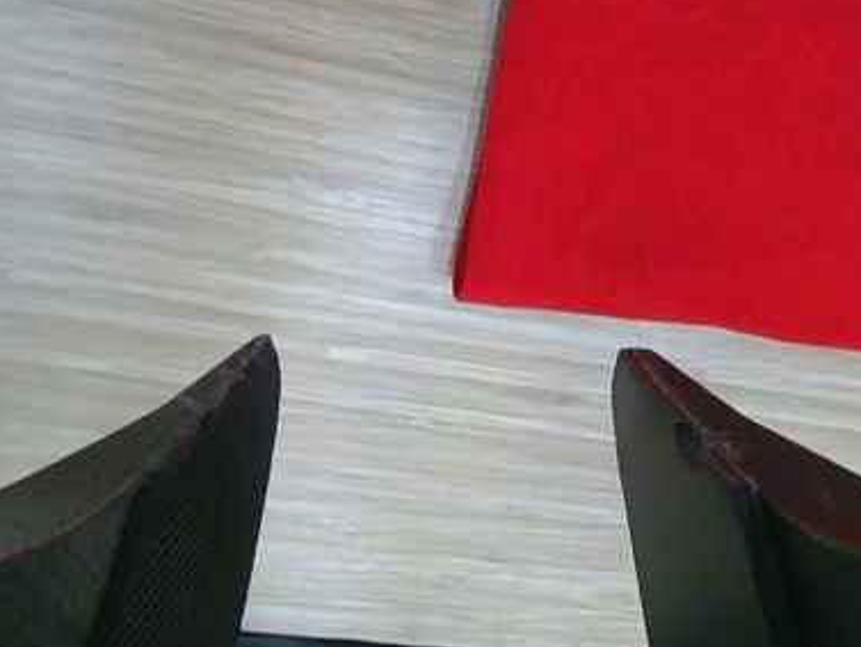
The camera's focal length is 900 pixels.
(1) how far to the red cloth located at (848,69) from the fingertips
(Unit: centimeters)
Solution: Approximately 17.7 cm
